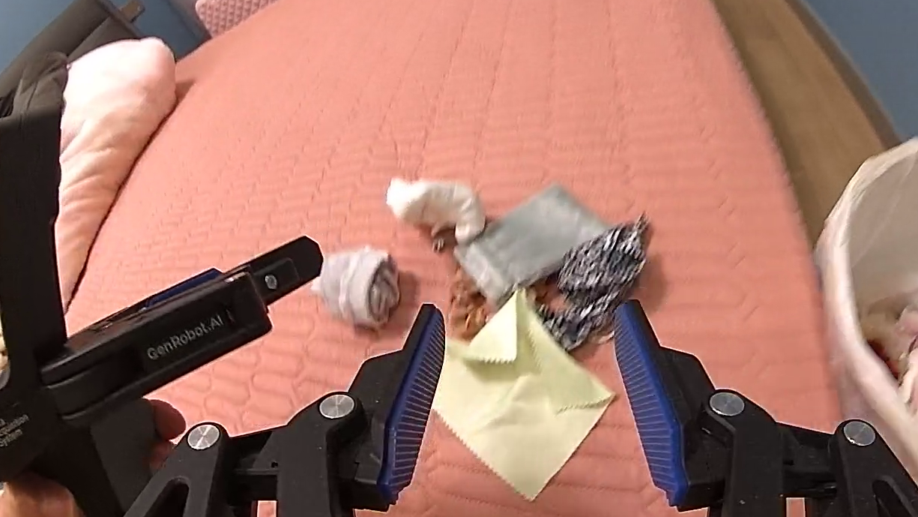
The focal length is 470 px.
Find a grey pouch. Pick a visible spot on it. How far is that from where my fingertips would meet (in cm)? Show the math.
Where the fingertips would meet: pixel (529, 334), depth ≈ 12.9 cm
Grey pouch: pixel (524, 247), depth ≈ 30.8 cm
Forward = object depth − fingertip depth = 30.8 − 12.9 = 17.9 cm
Right of the fingertips ≈ -0.2 cm
Down from the fingertips ≈ -0.9 cm
Straight-line distance = √(forward² + right² + down²) = √(17.9² + (-0.2)² + (-0.9)²) = 17.9 cm
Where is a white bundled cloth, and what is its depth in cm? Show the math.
Pixel: (423, 203)
Edge pixels: (428, 226), (446, 182)
Size in pixels = √((446 − 428)² + (226 − 182)²) = 48 px
Physical size ≈ 3.2 cm
Depth = focal length × physical size / size in pixels = 470 × 3.2 / 48 = 31.3 cm
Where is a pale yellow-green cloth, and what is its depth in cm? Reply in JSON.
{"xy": [515, 396], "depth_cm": 25.1}
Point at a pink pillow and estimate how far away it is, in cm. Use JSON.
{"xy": [141, 85], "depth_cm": 86.8}
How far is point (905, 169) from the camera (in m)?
0.250
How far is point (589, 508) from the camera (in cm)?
21.1
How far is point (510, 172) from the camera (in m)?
0.386
